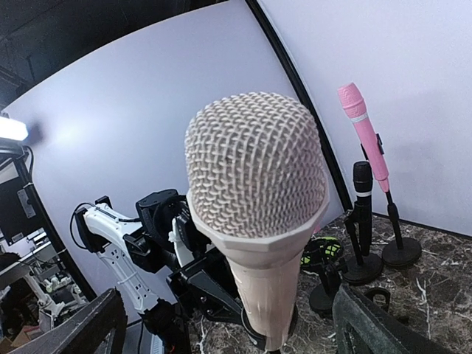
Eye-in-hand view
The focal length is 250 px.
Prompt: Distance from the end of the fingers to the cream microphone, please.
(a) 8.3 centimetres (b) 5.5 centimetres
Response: (b) 5.5 centimetres

